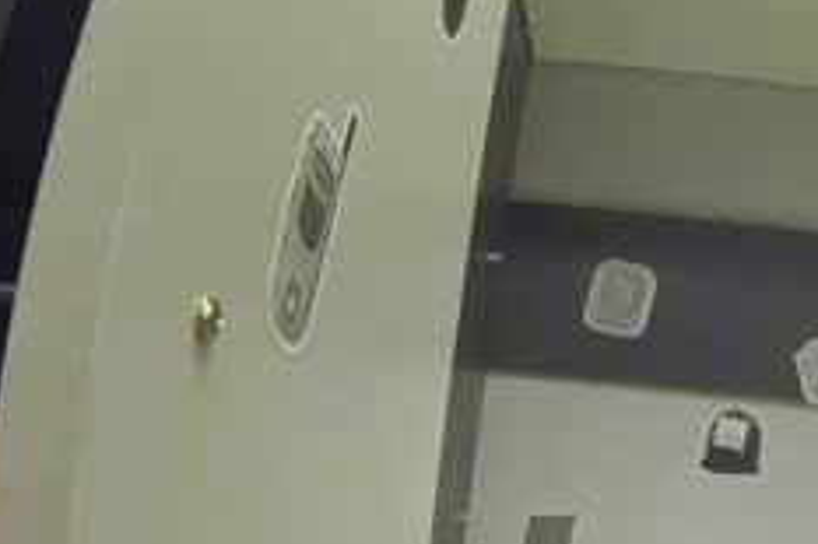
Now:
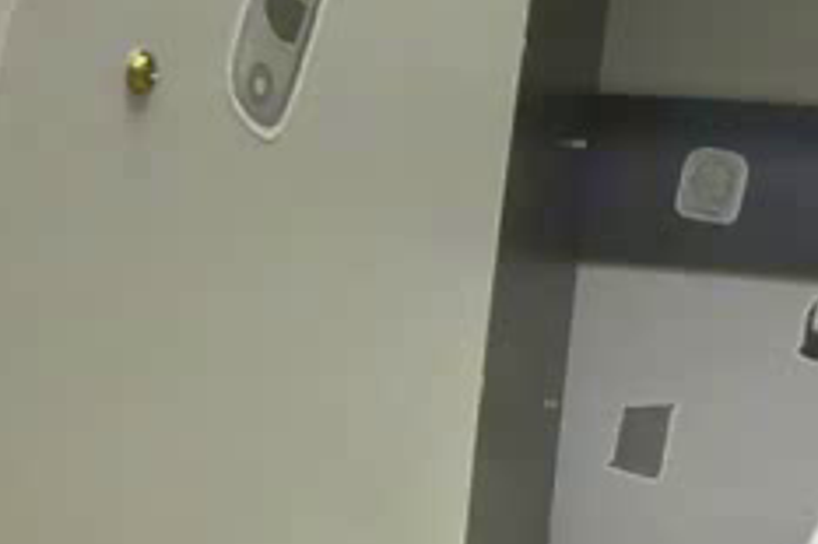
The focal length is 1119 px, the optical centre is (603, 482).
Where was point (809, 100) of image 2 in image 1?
[718, 214]
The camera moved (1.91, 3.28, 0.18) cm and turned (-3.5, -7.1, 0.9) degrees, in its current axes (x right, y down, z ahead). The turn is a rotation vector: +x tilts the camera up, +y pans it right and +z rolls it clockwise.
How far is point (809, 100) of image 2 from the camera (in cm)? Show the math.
In image 1: (718, 214)
Lens distortion: too large to triangulate
Depth ≈ 61.5 cm
